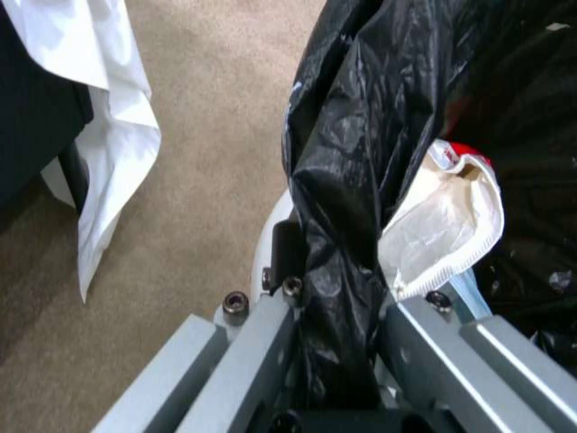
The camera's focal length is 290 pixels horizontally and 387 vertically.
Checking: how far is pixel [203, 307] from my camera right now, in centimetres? Around 50.1 cm.
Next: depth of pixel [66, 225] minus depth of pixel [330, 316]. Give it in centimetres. It's 40.9 cm farther away.
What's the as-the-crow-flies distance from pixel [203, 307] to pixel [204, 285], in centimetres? It comes to 3.0 cm.
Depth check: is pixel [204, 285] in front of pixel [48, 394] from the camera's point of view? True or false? False.
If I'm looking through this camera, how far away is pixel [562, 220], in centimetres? 18.6 cm from the camera.
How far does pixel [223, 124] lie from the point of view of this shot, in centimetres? Somewhere near 70.2 cm.
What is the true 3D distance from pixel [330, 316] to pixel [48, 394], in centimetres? I'd say 47.5 cm.
